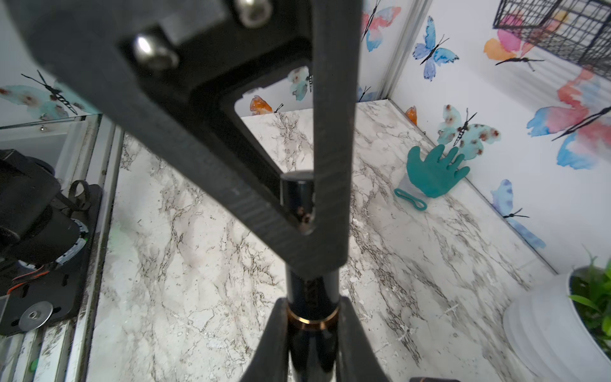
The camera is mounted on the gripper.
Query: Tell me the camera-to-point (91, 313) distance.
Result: 27.4 cm.
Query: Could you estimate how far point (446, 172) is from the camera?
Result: 48.9 cm.
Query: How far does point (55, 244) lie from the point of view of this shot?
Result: 28.3 cm.
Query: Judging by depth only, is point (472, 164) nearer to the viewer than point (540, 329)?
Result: Nope.
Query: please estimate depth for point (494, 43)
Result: 43.7 cm.
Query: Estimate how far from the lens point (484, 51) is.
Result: 45.4 cm.
